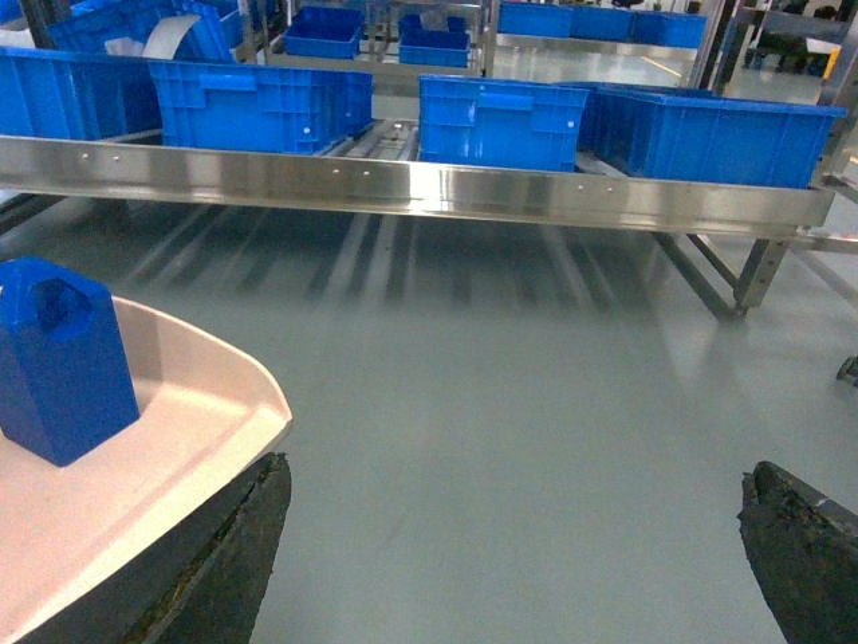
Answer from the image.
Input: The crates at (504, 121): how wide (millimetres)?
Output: Approximately 167 millimetres.
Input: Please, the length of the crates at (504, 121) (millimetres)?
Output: Estimated 313 millimetres.
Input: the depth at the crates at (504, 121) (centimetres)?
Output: I'd say 106.3 centimetres.
